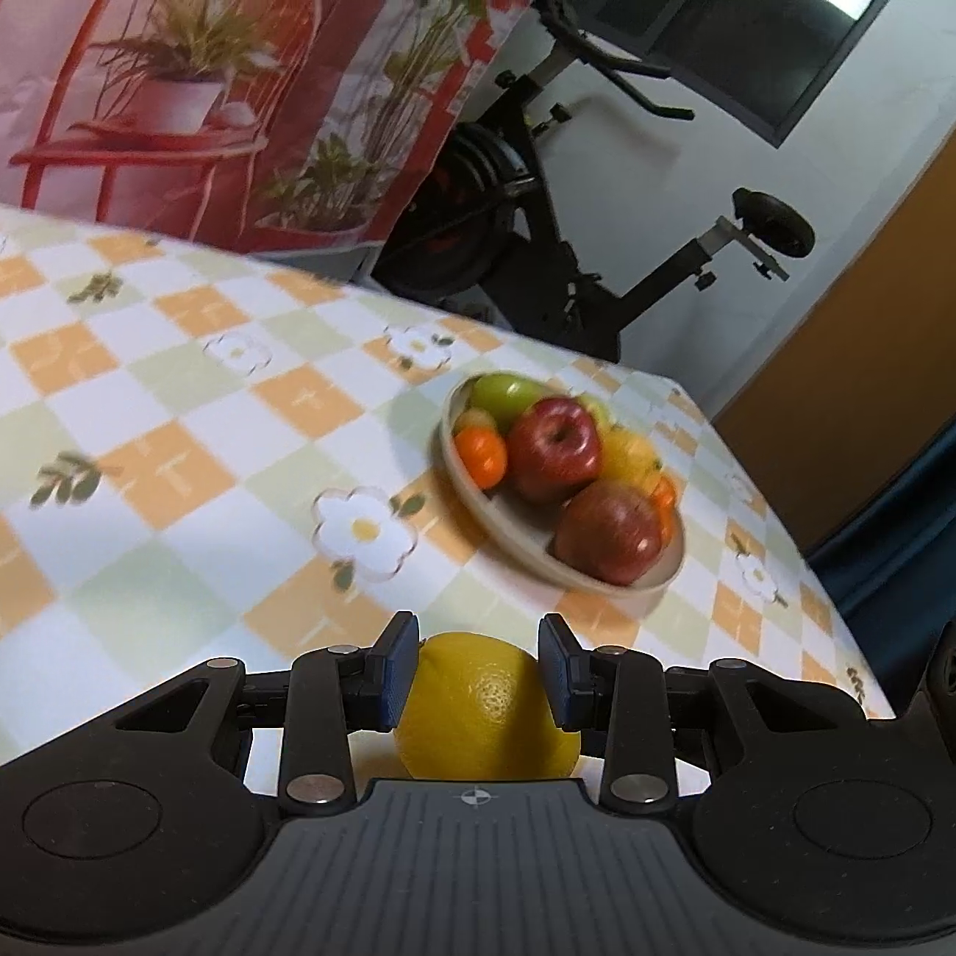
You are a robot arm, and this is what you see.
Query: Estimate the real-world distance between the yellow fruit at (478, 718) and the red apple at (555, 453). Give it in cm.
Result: Around 20.5 centimeters
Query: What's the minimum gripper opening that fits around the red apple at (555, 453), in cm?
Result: Around 5.6 centimeters
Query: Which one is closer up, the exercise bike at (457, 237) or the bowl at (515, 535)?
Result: The bowl
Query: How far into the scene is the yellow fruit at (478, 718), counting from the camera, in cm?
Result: Around 14.1 centimeters
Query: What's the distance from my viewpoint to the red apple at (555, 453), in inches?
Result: Around 12.6 inches
